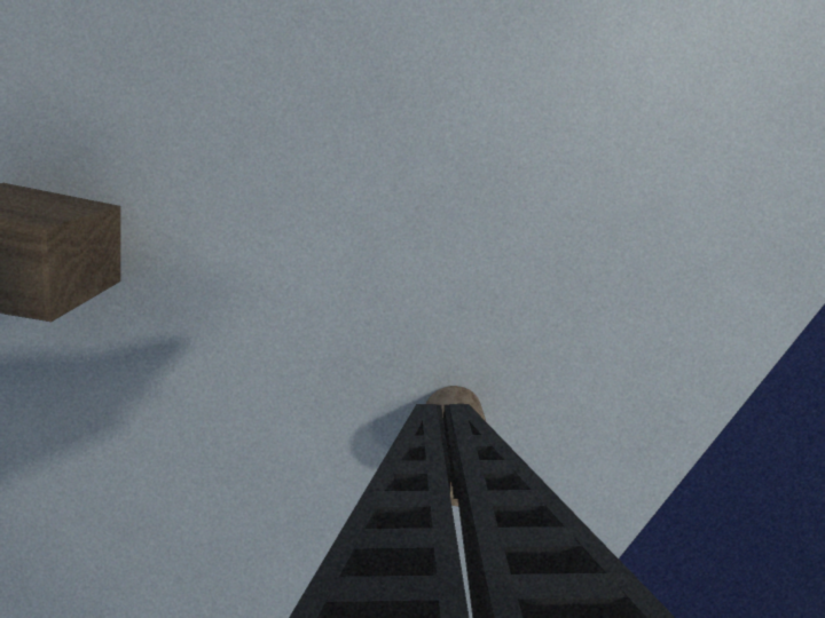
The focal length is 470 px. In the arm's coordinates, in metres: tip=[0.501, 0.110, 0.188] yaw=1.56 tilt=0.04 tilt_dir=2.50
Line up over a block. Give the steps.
Block: pixel (55, 251)
Spot straight below the gripper: (410, 242)
Gap right in the picture ≈ -0.158 m
Gap up in the picture ≈ 0.009 m
Picture right, in the arm's axes = (cos(yaw), sin(yaw)) = (cos(1.56), sin(1.56)) = (0.011, 1.000)
Picture up, in the arm's axes = (-sin(yaw), cos(yaw)) = (-1.000, 0.011)
Move = gap right × picture right + gap up × picture up = -0.158 × (0.011, 1.000) + 0.009 × (-1.000, 0.011) = (-0.011, -0.158) m
New position = tip + move = (0.501, 0.110) + (-0.011, -0.158) = (0.490, -0.048) m
Length of the move = √((-0.011)² + (-0.158)²) = 0.158 m
Lined up before the move (within 0.02 m)? 0.158 ≥ 0.02, so no
